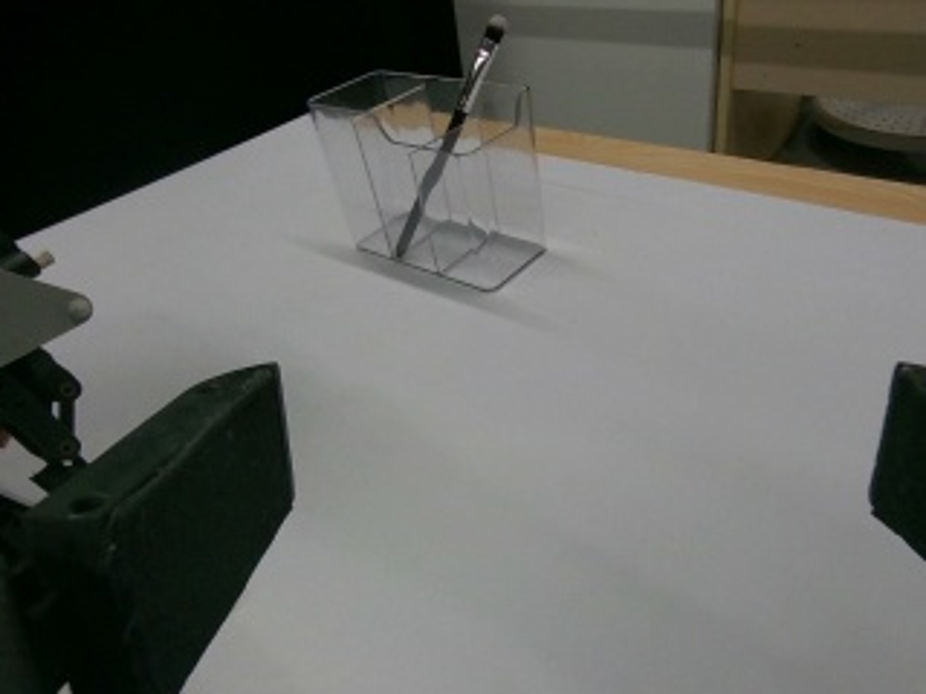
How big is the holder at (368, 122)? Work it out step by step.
Physical size ≈ 12.3 cm
Edge pixels: (416, 76), (440, 275)
Size in the image = √((440 − 416)² + (275 − 76)²) = 200 px
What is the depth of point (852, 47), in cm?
126.0
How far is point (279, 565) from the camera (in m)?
0.24
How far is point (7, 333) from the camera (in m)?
0.21
